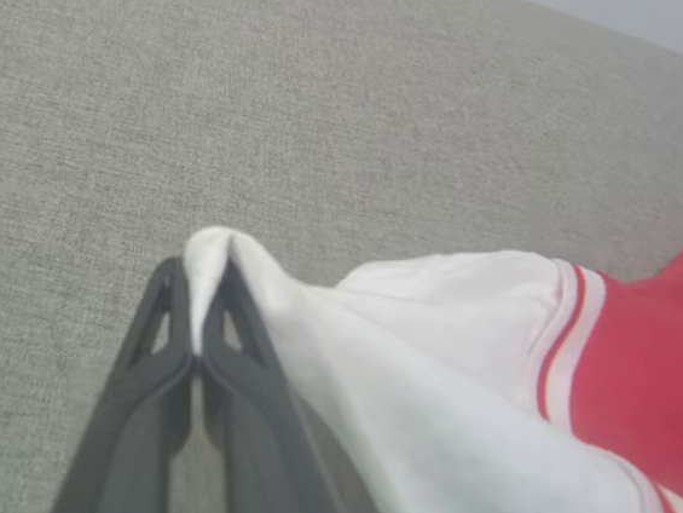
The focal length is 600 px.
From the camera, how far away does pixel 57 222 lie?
0.168 m

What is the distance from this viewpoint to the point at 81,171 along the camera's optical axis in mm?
182

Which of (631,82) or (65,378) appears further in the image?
(631,82)

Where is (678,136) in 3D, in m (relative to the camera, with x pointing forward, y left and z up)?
(0.356, -0.181, 0.066)

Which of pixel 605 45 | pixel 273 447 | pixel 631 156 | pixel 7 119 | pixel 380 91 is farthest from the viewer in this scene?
pixel 605 45

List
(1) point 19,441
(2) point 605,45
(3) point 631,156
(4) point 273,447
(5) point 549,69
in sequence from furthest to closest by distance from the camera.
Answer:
(2) point 605,45, (5) point 549,69, (3) point 631,156, (1) point 19,441, (4) point 273,447

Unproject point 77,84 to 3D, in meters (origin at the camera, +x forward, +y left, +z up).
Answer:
(0.206, 0.098, 0.065)

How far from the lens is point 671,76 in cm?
41.8

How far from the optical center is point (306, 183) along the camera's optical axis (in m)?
0.220

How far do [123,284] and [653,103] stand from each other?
334mm

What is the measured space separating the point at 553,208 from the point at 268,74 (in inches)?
5.17

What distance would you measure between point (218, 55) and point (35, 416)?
172 millimetres

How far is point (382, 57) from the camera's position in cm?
29.8

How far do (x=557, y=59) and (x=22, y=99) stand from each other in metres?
0.304

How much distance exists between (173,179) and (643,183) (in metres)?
0.226

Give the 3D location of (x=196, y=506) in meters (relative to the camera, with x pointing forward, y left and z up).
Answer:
(0.145, 0.036, -0.062)

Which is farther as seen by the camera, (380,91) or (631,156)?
(631,156)

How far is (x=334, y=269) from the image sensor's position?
20.1cm

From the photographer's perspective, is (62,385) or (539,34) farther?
(539,34)

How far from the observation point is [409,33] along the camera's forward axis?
328mm

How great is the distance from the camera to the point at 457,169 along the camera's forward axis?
0.846ft

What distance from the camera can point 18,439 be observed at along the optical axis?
0.441 feet

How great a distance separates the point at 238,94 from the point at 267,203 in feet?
0.195
